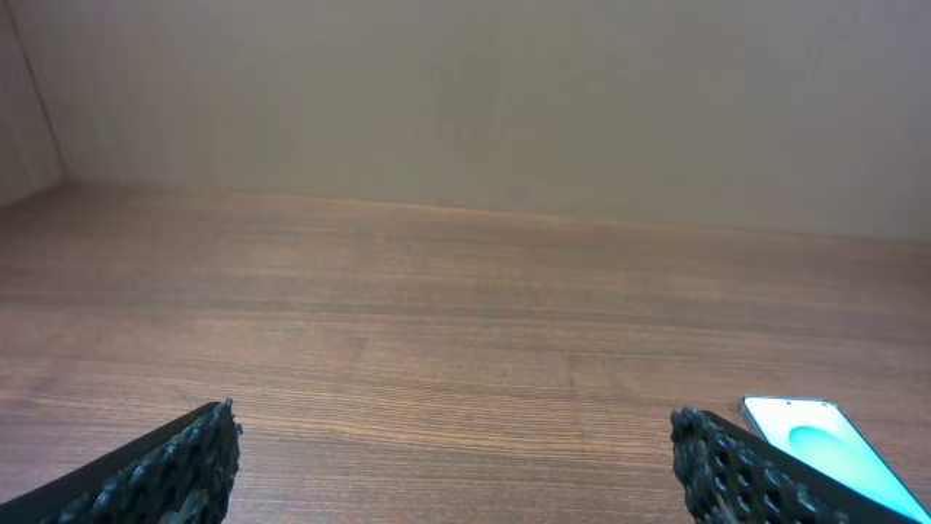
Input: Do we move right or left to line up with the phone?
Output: Going by the photo, right.
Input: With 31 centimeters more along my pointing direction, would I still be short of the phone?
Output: no
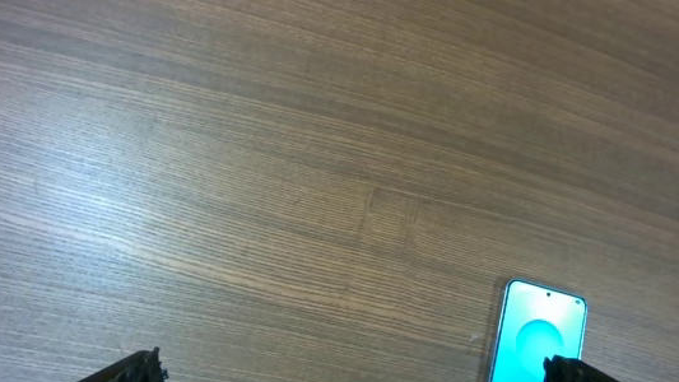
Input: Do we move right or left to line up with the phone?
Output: Going by the photo, right.
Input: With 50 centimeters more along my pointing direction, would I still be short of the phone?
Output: no
